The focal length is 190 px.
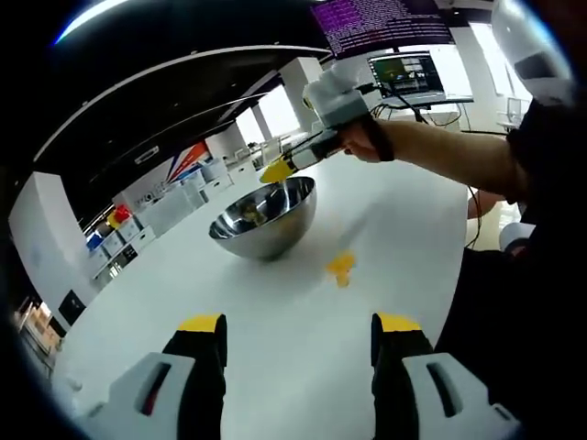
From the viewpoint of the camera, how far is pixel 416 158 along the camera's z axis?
22.8cm

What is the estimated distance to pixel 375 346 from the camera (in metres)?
0.085

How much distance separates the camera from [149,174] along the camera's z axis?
20.240 feet

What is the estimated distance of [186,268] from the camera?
1.446 ft

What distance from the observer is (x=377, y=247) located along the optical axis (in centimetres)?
26.3

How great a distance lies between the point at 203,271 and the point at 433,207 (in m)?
0.483

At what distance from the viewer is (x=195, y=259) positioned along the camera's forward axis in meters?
0.460

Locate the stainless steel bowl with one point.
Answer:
(264, 219)

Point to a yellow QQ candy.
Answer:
(342,268)

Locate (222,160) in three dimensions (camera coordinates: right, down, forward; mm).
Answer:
(-1050, -857, 2391)

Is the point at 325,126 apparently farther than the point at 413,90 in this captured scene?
No

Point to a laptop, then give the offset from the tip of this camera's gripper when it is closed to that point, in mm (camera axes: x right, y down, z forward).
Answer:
(408, 73), offset (473, -702, 425)

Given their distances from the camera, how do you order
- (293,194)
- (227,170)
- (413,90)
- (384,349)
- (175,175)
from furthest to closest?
(175,175) → (227,170) → (413,90) → (293,194) → (384,349)

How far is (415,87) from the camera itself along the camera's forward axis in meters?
0.570

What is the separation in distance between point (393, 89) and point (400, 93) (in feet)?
0.126

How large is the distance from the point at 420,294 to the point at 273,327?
173 millimetres

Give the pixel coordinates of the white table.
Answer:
[303, 302]

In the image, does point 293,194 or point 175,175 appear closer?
point 293,194

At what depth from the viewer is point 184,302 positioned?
1.018 feet

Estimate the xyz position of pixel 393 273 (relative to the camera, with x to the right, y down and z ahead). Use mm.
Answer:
(114, 60, 212)

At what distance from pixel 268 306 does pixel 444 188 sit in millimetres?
386
